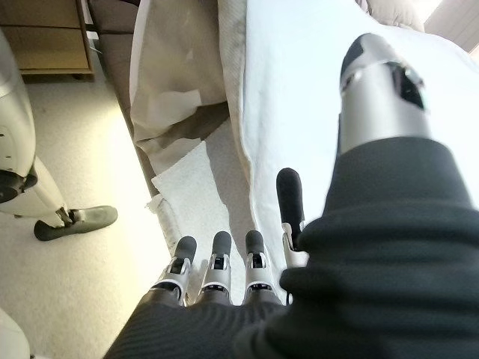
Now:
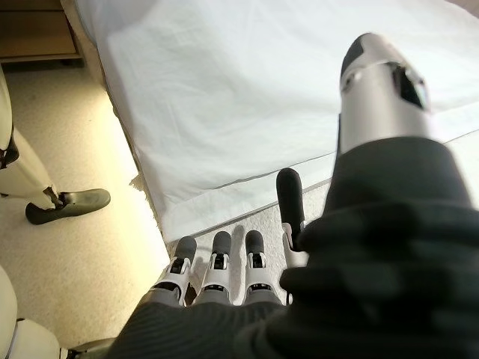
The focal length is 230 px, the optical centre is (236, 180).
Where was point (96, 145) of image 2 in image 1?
[105, 161]
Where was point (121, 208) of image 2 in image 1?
[128, 226]
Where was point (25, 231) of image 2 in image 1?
[31, 247]
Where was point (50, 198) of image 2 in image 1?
[60, 216]
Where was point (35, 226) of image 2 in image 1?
[42, 243]
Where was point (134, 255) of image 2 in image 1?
[140, 275]
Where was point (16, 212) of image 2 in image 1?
[24, 228]
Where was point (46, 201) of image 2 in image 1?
[55, 219]
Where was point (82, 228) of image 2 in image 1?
[89, 246]
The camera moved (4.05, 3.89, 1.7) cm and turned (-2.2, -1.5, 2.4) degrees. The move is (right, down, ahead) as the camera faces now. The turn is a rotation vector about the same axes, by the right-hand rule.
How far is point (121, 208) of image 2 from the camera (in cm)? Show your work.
Match in image 1: (128, 226)
Lens distortion: small
With the camera's turn undone = (128, 226) rotated by (2.2, 1.5, -2.4) degrees = (138, 221)
Parallax in x = 138 − 121 = 17 px
Pixels from centre = 138 − 236 = -98 px
Depth = (focal length × move right − pixels from centre × move ahead) / parallax = (230 × 4.05 − (-98) × 1.7) / 17 = (931.5 − (-166.6)) / 17 = 1098.1 / 17 = 64.6 cm
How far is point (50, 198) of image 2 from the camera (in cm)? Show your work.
Match in image 1: (60, 216)
Lens distortion: small
With the camera's turn undone = (60, 216) rotated by (2.2, 1.5, -2.4) degrees = (72, 213)
Parallax in x = 72 − 50 = 22 px
Pixels from centre = 72 − 236 = -164 px
Depth = (focal length × move right − pixels from centre × move ahead) / parallax = (230 × 4.05 − (-164) × 1.7) / 22 = (931.5 − (-278.8)) / 22 = 1210.3 / 22 = 55.0 cm
